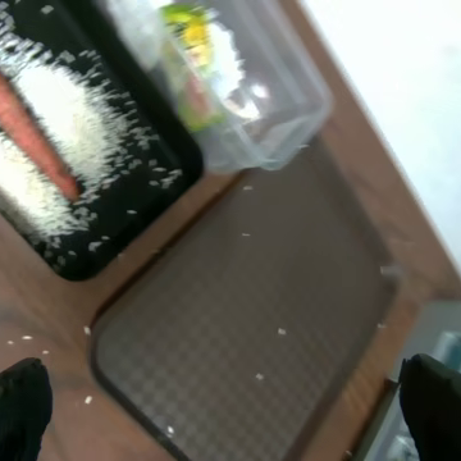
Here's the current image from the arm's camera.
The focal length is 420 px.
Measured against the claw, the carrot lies left.
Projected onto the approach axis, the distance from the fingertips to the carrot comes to 11.6 inches.
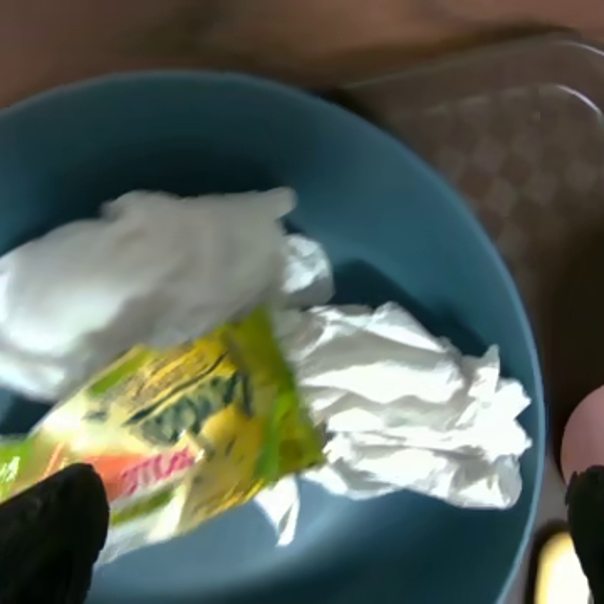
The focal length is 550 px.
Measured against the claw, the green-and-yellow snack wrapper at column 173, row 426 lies left.
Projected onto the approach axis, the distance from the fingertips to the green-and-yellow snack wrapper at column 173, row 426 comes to 1.9 inches.
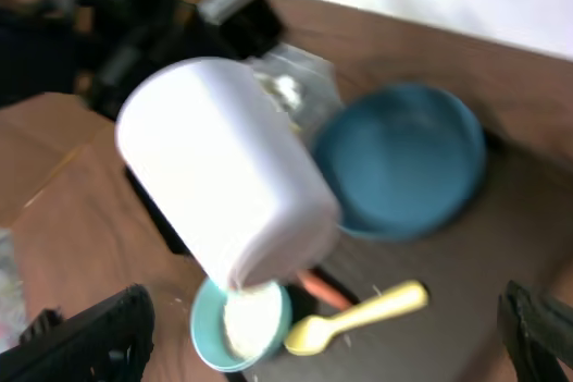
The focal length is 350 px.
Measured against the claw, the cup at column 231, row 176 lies left.
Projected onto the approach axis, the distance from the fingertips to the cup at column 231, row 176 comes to 1.9 inches.
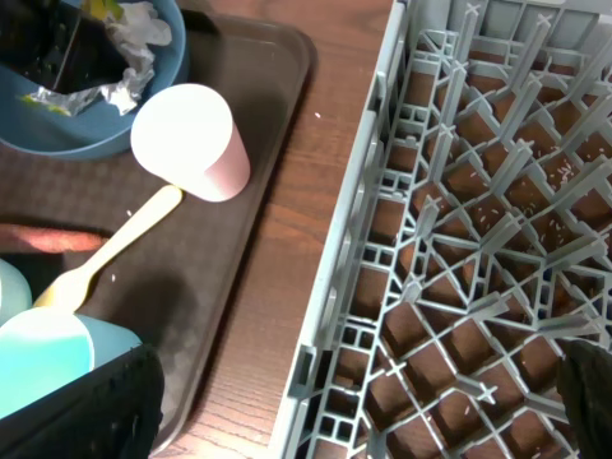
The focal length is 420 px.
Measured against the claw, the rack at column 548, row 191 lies right.
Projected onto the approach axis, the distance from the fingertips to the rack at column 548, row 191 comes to 10.0 inches.
